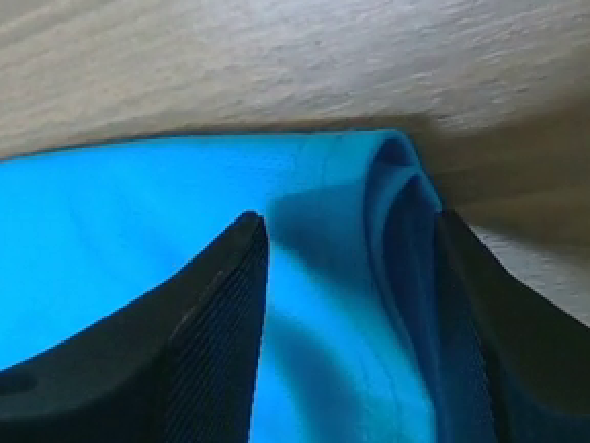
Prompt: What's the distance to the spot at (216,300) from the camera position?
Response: 4.2 inches

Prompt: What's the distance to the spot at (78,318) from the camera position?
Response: 8.6 inches

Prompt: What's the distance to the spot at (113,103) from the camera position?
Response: 7.5 inches

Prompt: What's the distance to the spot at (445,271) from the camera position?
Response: 4.8 inches

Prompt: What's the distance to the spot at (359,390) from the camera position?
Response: 6.8 inches

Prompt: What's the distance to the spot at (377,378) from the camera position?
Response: 6.7 inches

